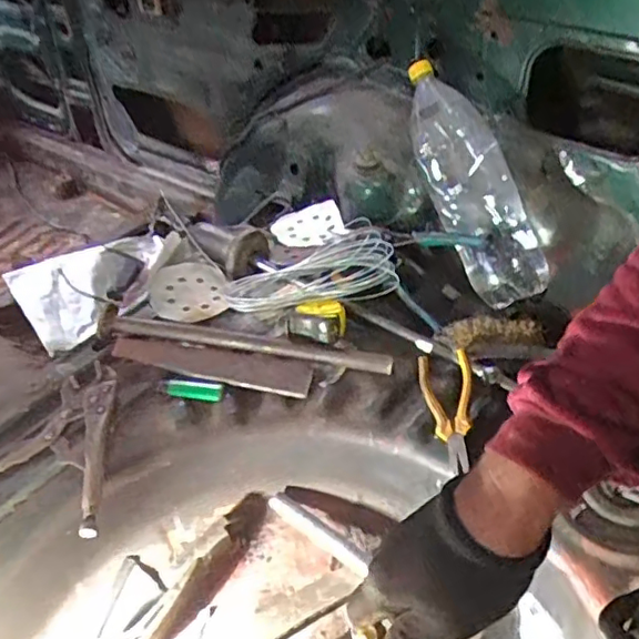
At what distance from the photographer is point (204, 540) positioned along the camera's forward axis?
752 mm

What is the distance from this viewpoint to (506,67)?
34.62 inches

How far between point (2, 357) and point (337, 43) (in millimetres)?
782

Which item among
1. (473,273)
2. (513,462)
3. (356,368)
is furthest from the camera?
(473,273)

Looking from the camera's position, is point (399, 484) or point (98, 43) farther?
point (98, 43)

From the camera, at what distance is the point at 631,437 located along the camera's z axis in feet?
1.184

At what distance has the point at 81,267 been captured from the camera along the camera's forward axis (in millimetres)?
1419

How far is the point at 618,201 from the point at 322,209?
0.416 metres

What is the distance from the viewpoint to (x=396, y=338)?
0.820 m

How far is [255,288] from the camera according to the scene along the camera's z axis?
85.9 centimetres

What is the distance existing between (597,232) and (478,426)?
0.341 m

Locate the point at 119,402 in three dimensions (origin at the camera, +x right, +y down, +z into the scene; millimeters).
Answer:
(-243, 100, 792)

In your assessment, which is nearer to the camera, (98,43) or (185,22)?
(185,22)

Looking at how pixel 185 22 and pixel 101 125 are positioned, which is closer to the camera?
pixel 185 22

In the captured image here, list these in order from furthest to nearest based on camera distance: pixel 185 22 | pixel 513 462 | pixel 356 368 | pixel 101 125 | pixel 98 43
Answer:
pixel 101 125, pixel 98 43, pixel 185 22, pixel 356 368, pixel 513 462

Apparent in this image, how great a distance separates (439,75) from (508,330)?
36.3 cm

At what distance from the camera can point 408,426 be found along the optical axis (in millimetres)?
744

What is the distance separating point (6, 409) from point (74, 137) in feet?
4.561

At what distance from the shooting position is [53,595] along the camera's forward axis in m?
0.716

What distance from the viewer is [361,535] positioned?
0.801 m

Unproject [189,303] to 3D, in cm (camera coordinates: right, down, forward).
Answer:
(-17.4, -2.2, 87.1)

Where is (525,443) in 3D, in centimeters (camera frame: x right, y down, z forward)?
(11.8, 7.1, 37.5)

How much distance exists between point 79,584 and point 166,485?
0.143 metres
